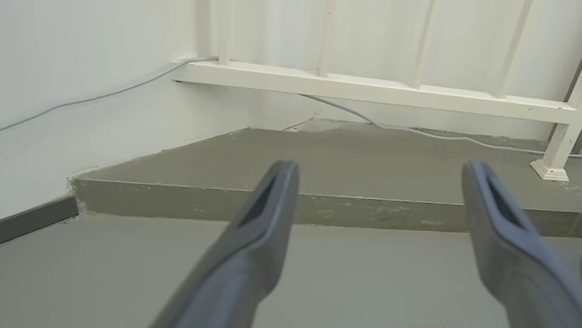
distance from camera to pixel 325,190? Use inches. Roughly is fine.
The camera is 30in from pixel 325,190.
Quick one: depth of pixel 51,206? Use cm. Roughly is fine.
It's 74cm away.
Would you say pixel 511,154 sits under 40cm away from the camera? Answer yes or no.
No.
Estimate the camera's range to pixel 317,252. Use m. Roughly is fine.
Around 0.73m.
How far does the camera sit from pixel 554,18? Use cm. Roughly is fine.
About 84cm from the camera.
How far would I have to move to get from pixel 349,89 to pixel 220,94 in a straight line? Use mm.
270mm
